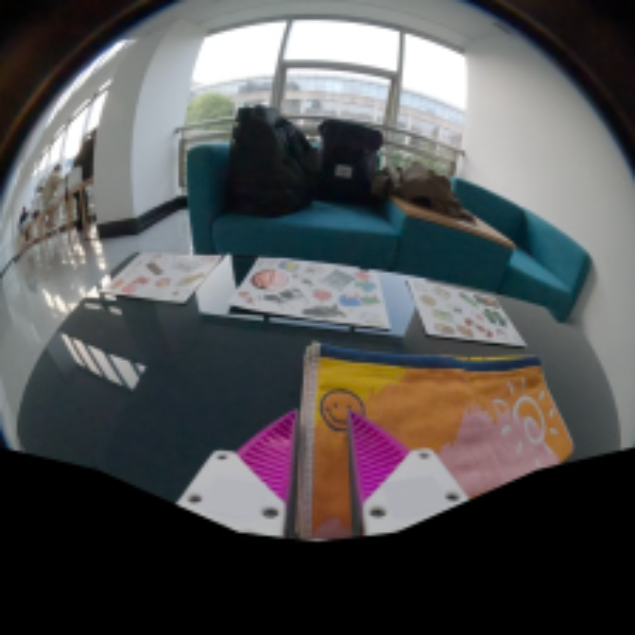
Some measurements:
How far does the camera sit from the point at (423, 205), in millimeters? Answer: 749 mm
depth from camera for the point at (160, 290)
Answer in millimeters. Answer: 324 mm
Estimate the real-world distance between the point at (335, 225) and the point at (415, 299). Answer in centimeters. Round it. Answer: 44 cm
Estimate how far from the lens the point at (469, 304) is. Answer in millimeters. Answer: 379 mm
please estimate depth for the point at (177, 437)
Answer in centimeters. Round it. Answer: 16 cm
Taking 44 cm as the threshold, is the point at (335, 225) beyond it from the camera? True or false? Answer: True
